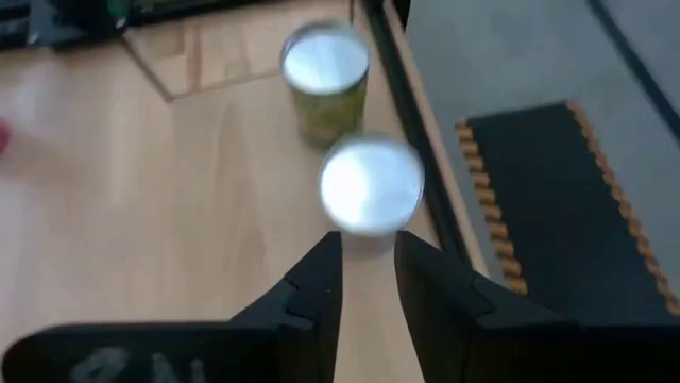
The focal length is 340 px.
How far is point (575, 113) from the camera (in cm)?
120.4
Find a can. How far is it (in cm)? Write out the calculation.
Pixel: (324, 52)
Opposite edges: (292, 93), (367, 72)
Apparent size = √((367 - 292)² + (93 - 72)²) = 78 px
Real size ≈ 5.8 cm
Depth = focal length · real size / apparent size = 340 · 5.8 / 78 = 25.3 cm
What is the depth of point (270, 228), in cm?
31.2
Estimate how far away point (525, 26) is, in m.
1.347
